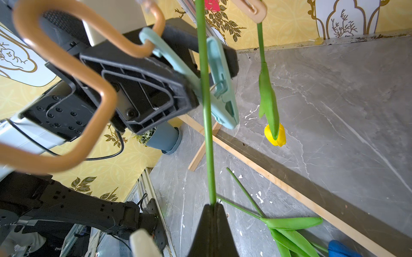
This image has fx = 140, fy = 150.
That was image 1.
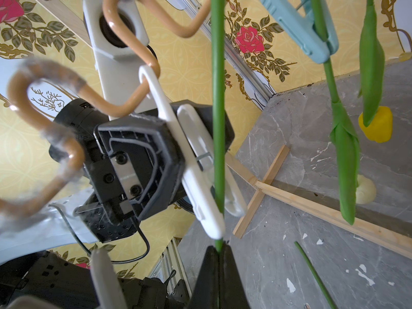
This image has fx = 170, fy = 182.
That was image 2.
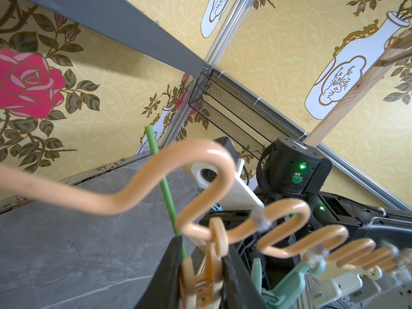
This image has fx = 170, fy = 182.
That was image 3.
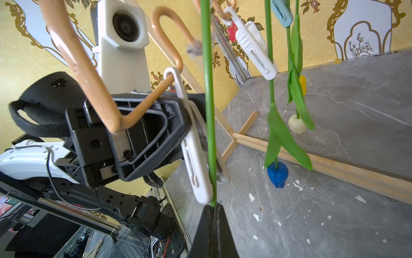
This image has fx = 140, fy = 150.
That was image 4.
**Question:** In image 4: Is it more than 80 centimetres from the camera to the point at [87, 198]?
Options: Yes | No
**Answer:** No

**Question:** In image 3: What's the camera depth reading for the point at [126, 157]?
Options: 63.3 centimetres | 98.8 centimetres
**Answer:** 63.3 centimetres

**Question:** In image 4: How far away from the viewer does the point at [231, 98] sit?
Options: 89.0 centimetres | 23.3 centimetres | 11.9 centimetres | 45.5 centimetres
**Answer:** 89.0 centimetres

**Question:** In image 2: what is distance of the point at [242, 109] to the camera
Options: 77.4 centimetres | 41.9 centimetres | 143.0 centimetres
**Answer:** 77.4 centimetres

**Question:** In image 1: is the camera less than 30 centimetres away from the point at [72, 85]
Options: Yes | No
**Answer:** Yes

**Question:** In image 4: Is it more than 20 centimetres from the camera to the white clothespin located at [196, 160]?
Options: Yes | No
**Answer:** No

